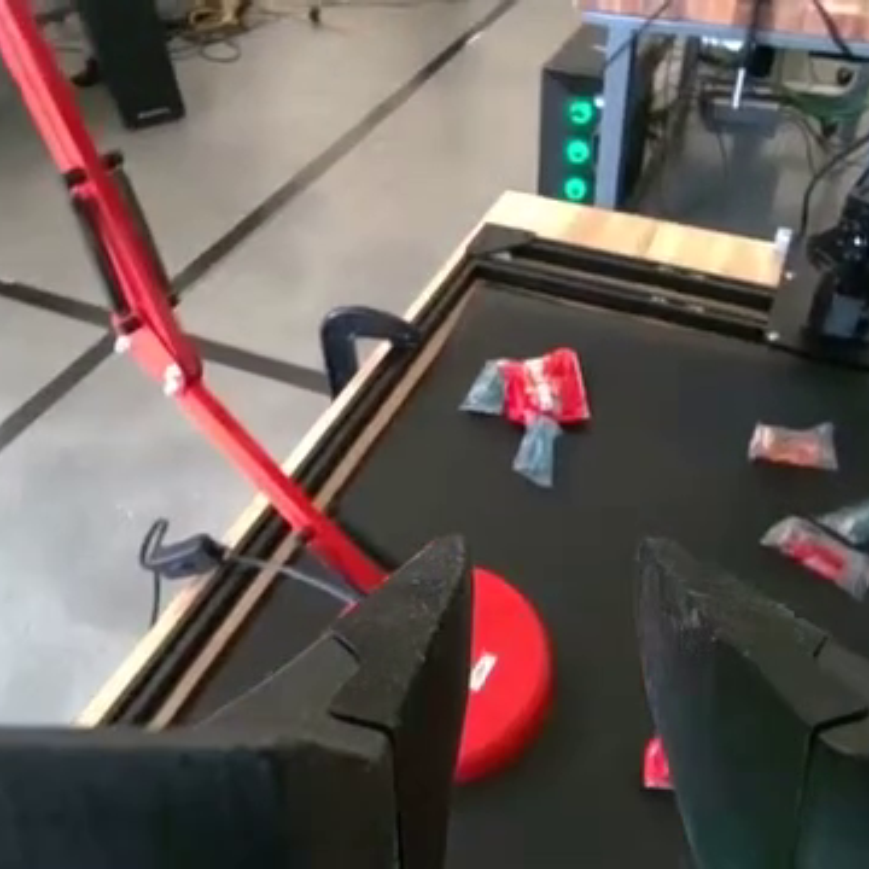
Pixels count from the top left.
The red wrapper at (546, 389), when compared with the computer tower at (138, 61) in the photo, sits on the right.
the red wrapper is the destination; in depth from the camera, the computer tower goes closer
the on-screen vertical direction for getting the computer tower to the red wrapper is down
